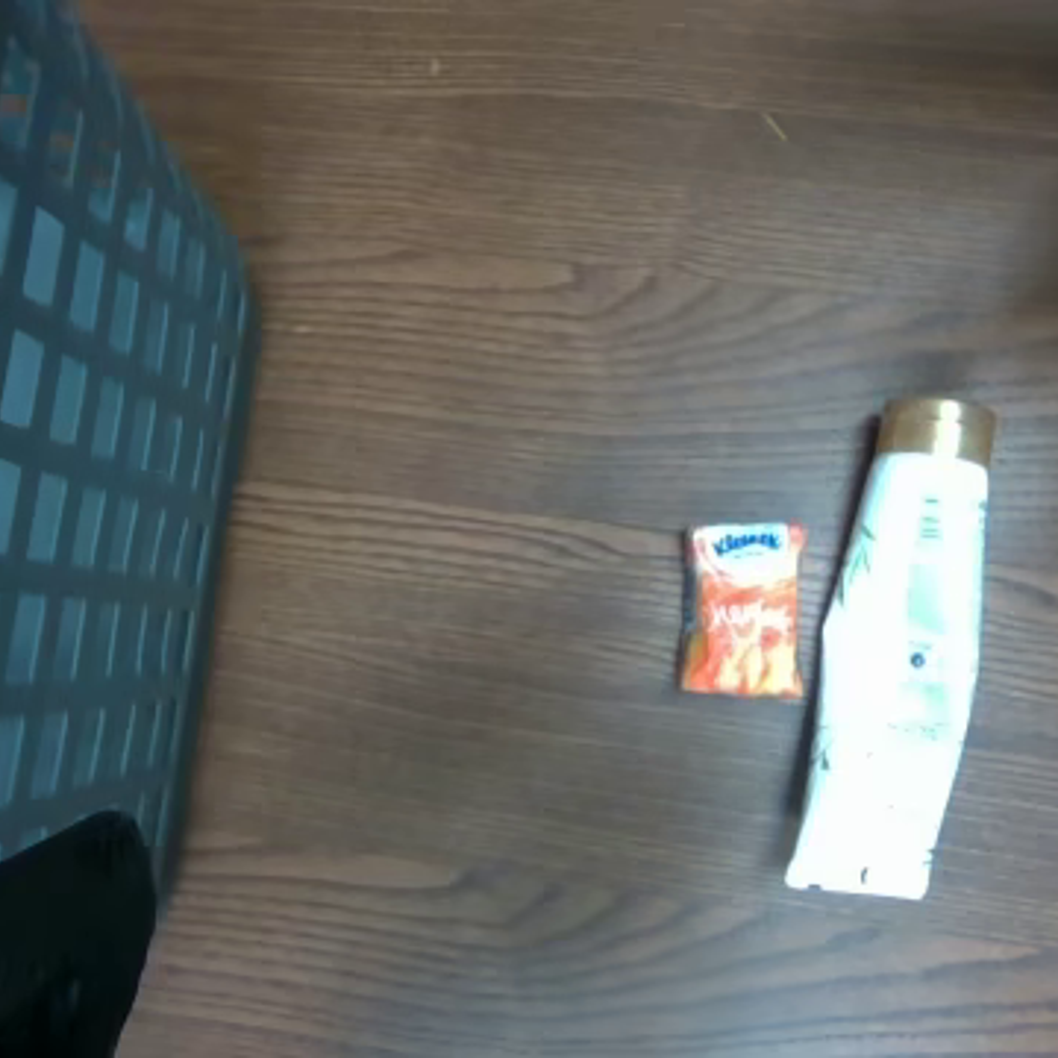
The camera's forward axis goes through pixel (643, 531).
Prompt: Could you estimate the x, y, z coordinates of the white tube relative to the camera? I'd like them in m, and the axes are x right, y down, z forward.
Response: 0.112, 0.027, 0.398

